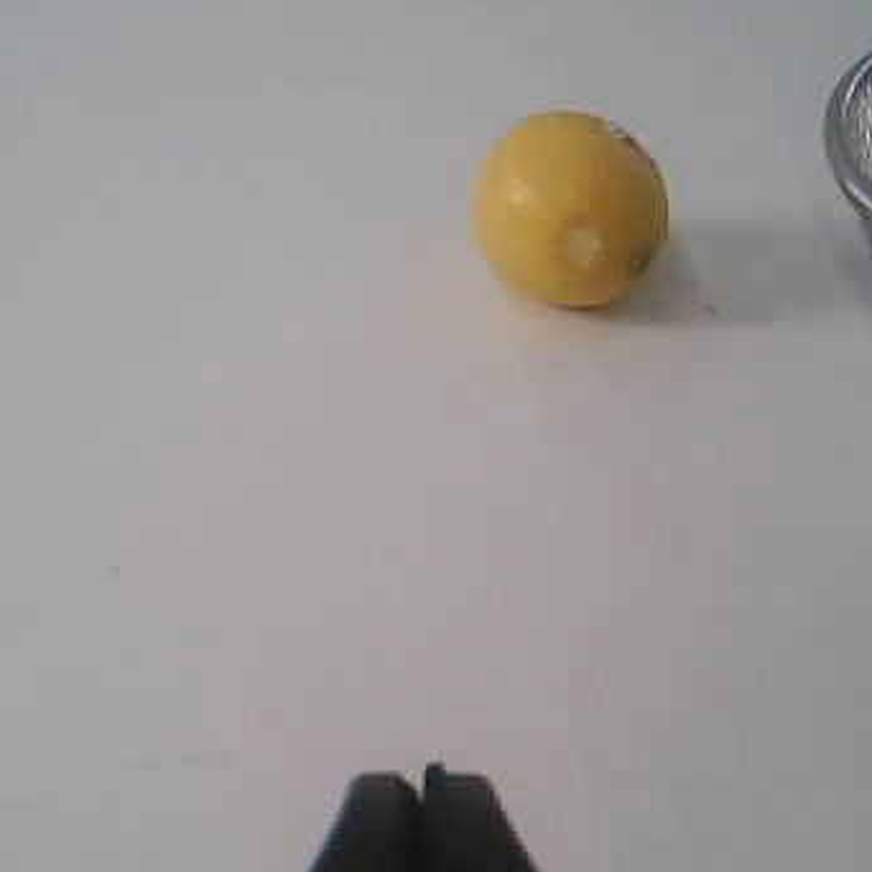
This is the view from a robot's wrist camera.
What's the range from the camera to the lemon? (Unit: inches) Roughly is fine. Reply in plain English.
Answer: 14 inches or so.
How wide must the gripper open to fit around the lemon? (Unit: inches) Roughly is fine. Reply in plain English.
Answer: Something like 2 inches.
